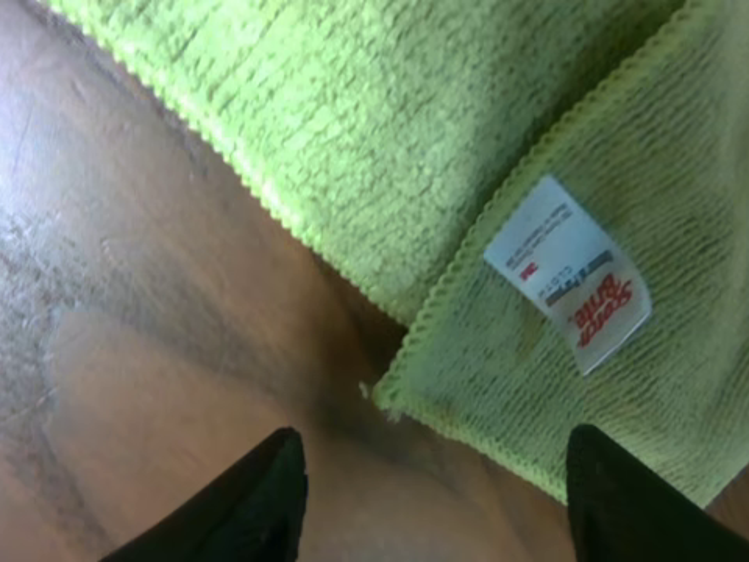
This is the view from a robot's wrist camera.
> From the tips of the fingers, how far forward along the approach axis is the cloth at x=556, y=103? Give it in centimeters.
2.6 cm.
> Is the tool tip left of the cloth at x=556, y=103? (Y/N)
Y.
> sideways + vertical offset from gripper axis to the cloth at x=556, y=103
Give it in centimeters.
Right by 2.3 cm / up by 6.2 cm.
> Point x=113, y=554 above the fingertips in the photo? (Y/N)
N.
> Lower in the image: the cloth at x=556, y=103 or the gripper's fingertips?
The gripper's fingertips.
